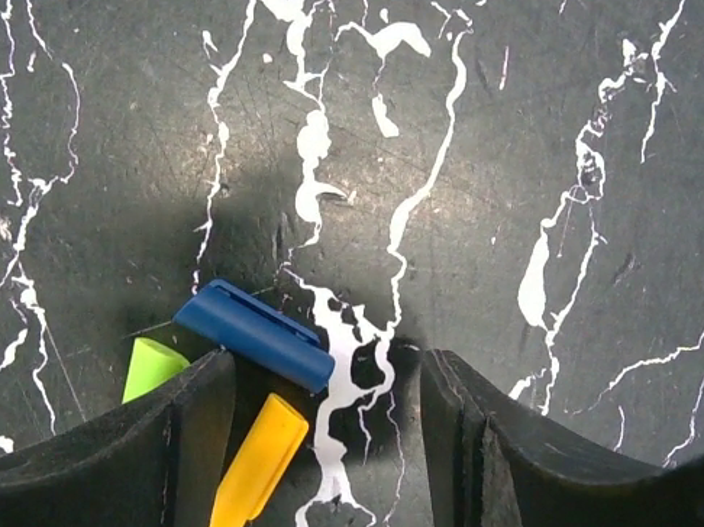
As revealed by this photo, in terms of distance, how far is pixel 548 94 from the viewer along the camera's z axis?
0.524ft

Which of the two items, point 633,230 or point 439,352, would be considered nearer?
point 439,352

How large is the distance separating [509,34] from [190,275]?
0.350ft

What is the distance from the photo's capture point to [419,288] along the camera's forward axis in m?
0.16

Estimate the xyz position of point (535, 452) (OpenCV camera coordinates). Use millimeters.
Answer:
(25, 26, 77)

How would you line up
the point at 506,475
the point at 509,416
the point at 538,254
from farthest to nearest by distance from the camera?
the point at 538,254 → the point at 509,416 → the point at 506,475

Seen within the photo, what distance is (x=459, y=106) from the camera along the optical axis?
0.511 feet

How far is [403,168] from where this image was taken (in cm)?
15.5

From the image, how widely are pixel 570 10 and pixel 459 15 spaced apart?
0.03m

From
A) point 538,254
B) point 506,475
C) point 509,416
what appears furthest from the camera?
point 538,254

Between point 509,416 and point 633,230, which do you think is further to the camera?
point 633,230

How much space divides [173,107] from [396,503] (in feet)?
0.41

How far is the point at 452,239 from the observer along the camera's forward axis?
0.16 metres

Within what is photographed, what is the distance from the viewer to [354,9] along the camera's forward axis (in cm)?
14.9

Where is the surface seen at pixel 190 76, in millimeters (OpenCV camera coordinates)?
(-40, -46, 144)

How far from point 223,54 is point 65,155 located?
0.151 ft

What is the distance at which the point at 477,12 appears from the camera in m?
0.15

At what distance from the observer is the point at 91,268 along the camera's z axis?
144 mm

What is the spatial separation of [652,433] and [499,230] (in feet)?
0.28

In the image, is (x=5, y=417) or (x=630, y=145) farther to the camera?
(x=630, y=145)

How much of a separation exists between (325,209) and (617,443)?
11.3cm

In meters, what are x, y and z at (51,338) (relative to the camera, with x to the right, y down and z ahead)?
(-0.077, 0.019, 0.144)

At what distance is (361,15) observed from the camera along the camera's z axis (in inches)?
5.88
